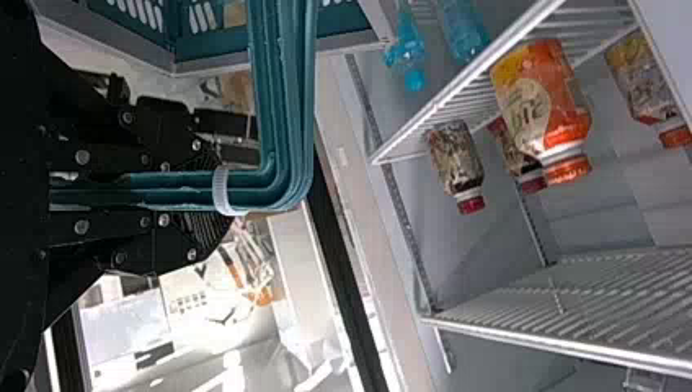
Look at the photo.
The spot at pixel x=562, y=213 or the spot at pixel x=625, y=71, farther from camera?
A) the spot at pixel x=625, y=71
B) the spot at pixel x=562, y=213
B
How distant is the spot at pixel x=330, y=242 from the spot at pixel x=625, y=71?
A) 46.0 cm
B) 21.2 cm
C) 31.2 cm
A
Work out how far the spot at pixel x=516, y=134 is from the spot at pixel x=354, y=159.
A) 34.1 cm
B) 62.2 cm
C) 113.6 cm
A
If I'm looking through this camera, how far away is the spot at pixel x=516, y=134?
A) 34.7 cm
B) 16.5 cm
A
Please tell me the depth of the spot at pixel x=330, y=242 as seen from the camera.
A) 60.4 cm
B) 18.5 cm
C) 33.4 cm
A
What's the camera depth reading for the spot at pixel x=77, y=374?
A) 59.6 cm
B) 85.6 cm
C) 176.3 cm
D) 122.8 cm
A
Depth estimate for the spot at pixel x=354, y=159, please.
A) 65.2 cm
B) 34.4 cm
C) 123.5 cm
A
